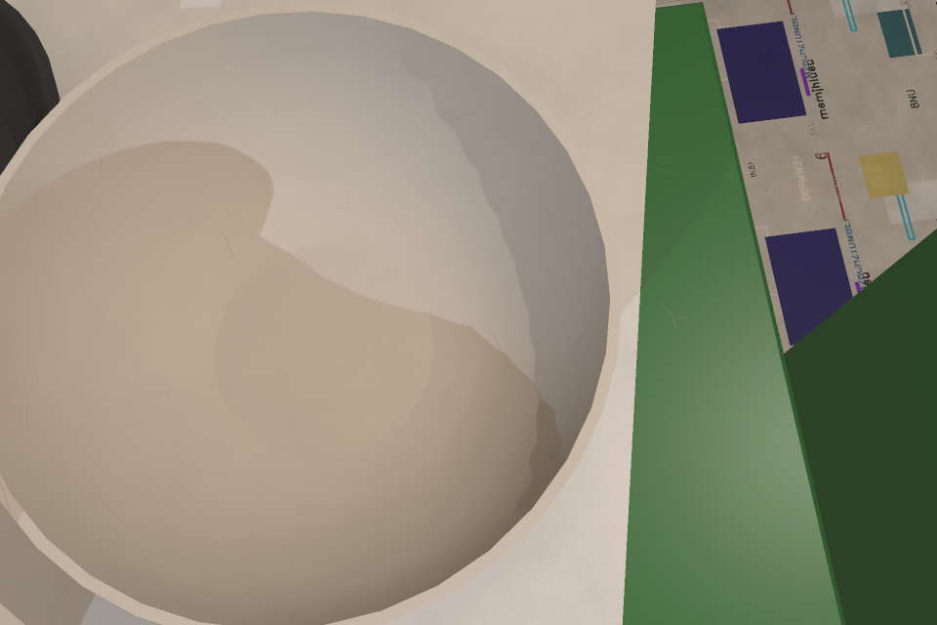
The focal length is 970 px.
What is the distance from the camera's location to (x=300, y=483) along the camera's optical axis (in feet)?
0.973

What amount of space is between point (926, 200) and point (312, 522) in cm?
114.8

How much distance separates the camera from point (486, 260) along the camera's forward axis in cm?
30.6

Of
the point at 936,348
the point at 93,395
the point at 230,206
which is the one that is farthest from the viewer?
the point at 936,348

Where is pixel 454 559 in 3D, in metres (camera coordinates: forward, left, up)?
(0.248, 0.004, -0.063)

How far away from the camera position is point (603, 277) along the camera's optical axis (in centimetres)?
25.6

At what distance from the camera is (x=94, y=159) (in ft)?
0.935

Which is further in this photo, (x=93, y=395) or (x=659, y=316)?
(x=659, y=316)

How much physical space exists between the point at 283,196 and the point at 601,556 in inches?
6.00

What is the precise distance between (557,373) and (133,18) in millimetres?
205

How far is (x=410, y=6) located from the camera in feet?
1.150

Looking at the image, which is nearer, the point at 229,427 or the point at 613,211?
the point at 229,427

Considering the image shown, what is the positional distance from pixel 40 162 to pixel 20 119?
7.3 cm

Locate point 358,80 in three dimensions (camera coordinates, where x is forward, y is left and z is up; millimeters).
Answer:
(297, 33, 71)

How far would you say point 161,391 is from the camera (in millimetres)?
301

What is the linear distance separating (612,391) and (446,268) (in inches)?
2.60

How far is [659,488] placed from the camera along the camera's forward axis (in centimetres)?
30.1

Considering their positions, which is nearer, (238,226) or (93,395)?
(93,395)

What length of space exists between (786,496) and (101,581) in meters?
0.197

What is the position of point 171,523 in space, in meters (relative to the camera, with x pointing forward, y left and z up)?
(0.274, 0.084, -0.059)

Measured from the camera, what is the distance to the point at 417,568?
255 millimetres

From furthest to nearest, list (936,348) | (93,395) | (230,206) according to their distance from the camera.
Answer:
(936,348)
(230,206)
(93,395)

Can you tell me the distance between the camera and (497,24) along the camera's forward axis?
34.8 centimetres
